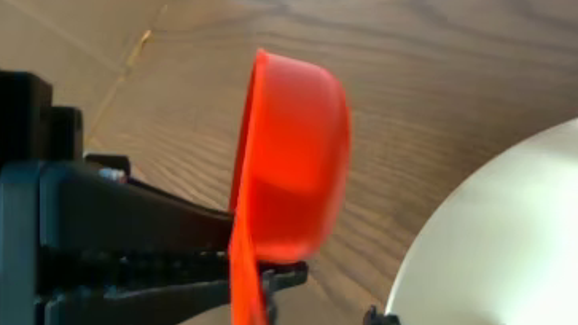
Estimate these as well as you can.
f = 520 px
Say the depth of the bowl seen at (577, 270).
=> About 22.4 cm
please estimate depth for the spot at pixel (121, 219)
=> About 12.2 cm
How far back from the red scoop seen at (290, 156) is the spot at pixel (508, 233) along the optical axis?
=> About 8.9 cm
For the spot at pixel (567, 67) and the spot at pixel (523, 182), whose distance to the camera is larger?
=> The spot at pixel (567, 67)
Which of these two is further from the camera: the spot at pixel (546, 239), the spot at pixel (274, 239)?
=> The spot at pixel (546, 239)
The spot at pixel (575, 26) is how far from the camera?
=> About 33.5 cm
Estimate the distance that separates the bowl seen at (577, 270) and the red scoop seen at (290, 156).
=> About 15.8 cm
